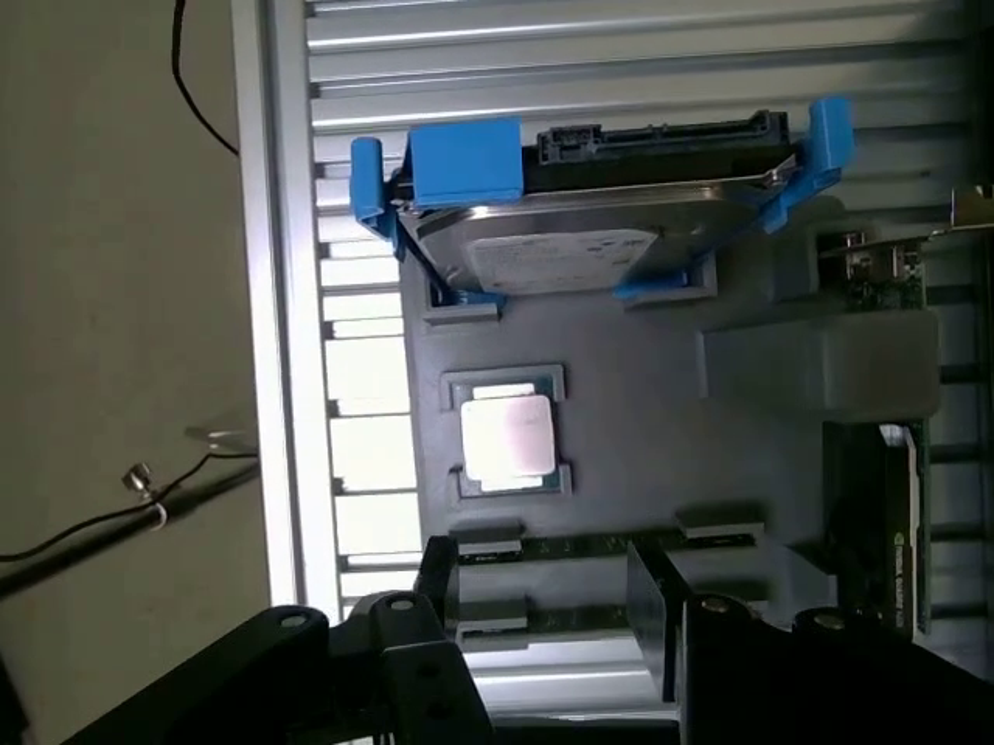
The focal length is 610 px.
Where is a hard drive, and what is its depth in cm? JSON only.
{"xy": [592, 235], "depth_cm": 17.7}
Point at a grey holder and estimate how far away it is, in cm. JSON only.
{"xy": [622, 419], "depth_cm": 29.4}
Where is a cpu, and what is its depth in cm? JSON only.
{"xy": [508, 435], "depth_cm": 28.2}
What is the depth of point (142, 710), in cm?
7.5
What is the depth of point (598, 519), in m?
0.30
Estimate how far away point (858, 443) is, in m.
0.24
